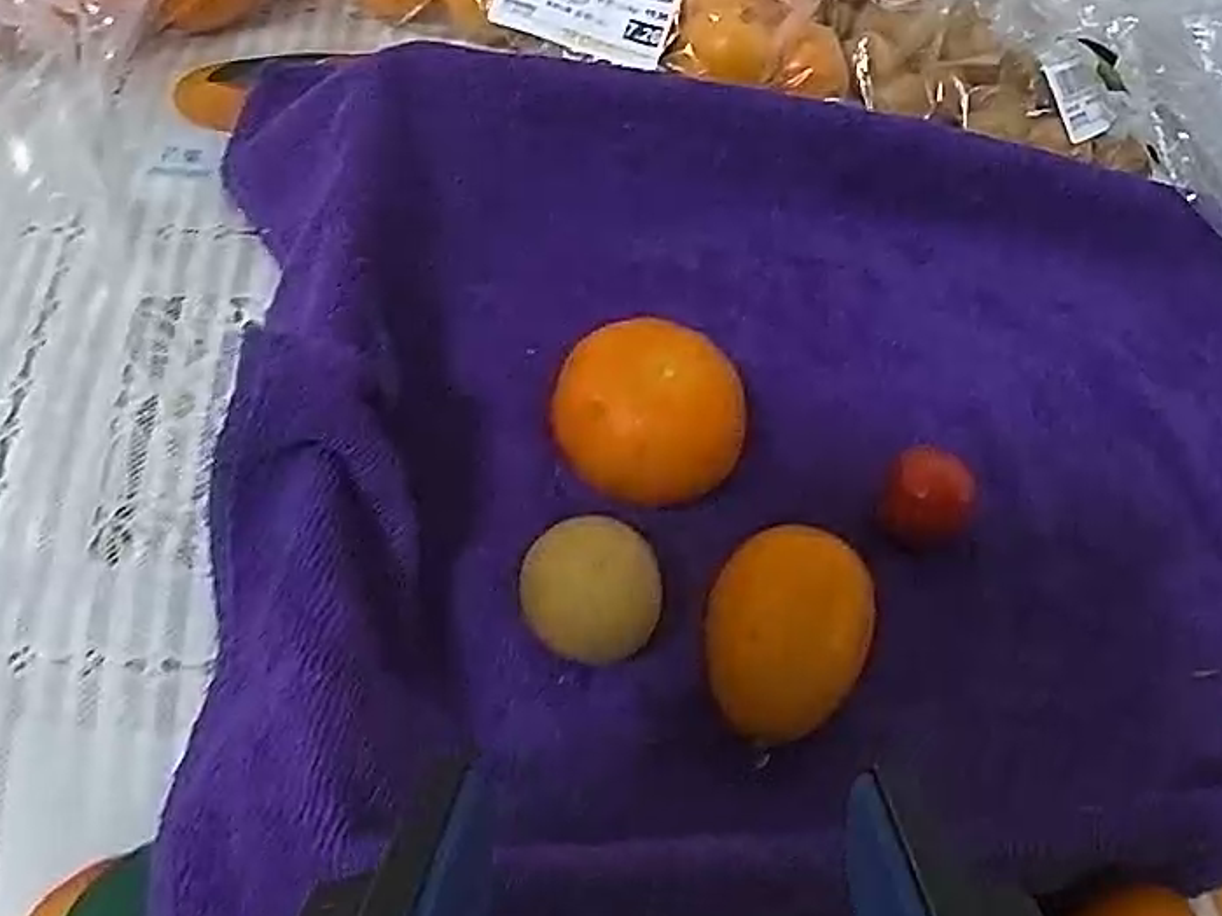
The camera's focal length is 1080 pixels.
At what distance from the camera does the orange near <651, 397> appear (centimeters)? It's 21.2 cm away.
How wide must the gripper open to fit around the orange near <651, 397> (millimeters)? Around 40 mm, I'd say.
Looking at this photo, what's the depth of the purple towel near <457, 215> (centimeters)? About 25.7 cm.
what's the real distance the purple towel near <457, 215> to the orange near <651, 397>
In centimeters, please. I'd say 8.4 cm.
